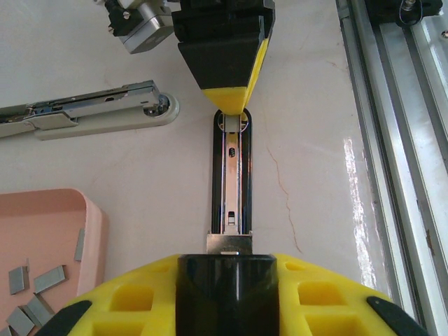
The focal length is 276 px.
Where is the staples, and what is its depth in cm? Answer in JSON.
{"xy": [49, 279], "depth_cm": 22.4}
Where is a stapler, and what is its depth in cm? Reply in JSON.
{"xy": [231, 182], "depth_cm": 24.5}
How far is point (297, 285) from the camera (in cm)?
7.0
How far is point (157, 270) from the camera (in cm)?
8.0
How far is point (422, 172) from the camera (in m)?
0.231
